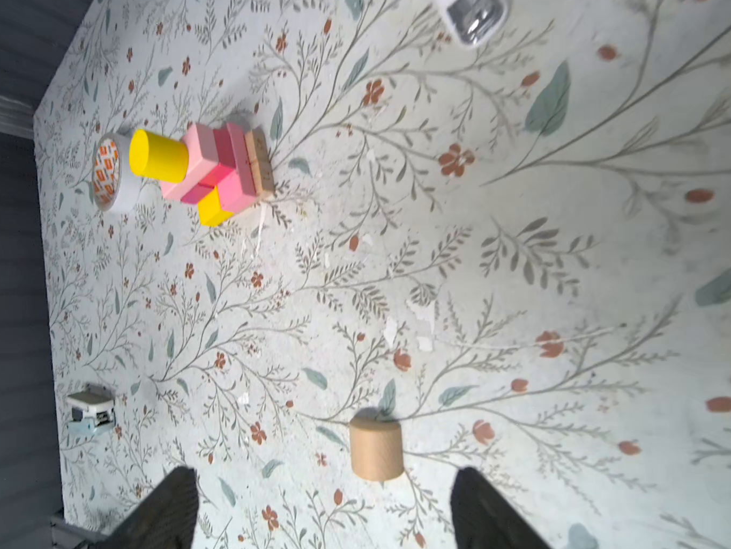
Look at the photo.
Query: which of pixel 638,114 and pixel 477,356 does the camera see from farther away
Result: pixel 477,356
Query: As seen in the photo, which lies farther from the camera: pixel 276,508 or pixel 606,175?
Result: pixel 276,508
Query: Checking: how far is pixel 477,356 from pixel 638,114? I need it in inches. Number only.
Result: 5.0
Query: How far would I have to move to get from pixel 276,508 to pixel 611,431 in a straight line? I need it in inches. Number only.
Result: 9.6
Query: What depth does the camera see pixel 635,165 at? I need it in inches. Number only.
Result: 6.9
